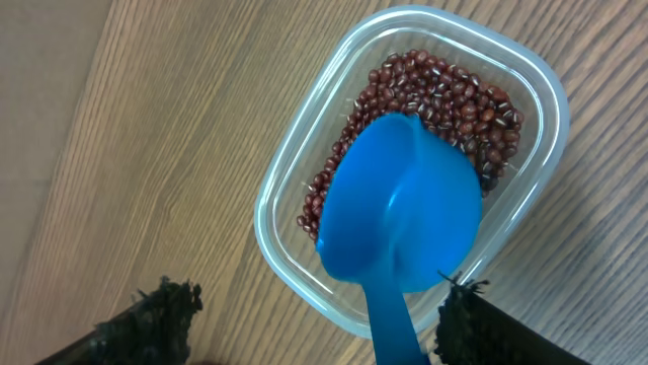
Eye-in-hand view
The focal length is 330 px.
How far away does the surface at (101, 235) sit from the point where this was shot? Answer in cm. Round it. 35
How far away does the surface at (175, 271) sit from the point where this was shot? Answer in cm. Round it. 31
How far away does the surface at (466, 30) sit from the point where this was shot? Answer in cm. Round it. 15
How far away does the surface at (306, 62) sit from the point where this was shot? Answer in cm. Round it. 25
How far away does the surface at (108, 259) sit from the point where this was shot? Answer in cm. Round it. 35
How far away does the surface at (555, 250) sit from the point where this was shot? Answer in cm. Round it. 20
